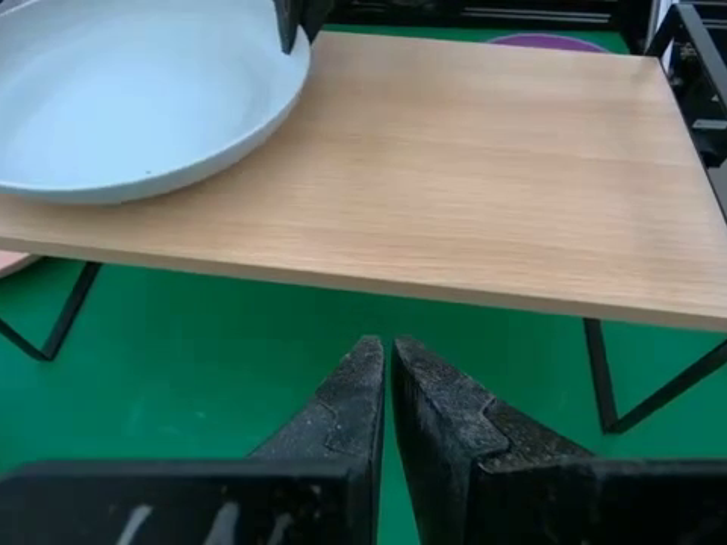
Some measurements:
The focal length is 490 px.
### Camera distance of the shelf board at (491, 167)?
a: 270.4 cm b: 123.3 cm c: 56.3 cm d: 25.7 cm
d

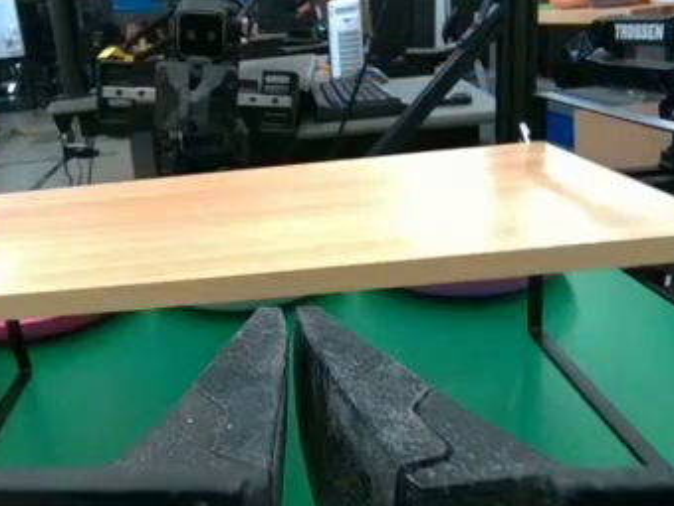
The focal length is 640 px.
### Camera distance of the surface at (486, 151)?
a: 202.4 cm b: 44.0 cm c: 20.5 cm d: 94.4 cm
b

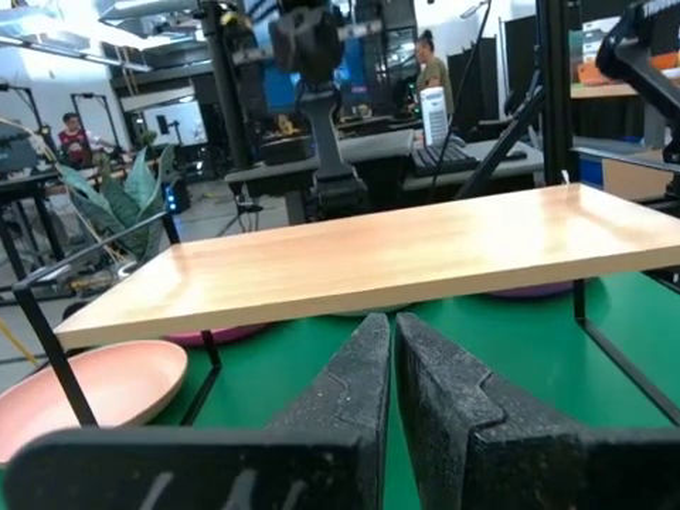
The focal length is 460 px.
### Camera distance of the shelf at (394, 255)?
a: 31.6 cm b: 15.8 cm
a

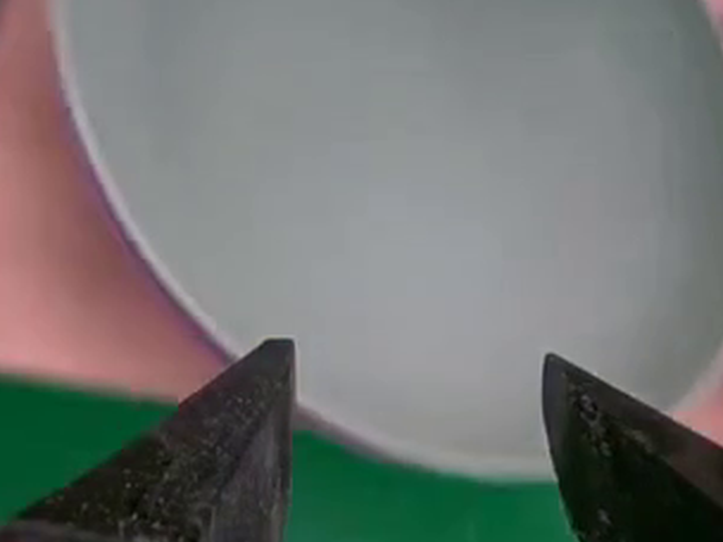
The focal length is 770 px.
### Camera distance of the light-wood shelf at (22, 279)?
a: 33.7 cm b: 11.6 cm c: 23.6 cm d: 16.6 cm
d

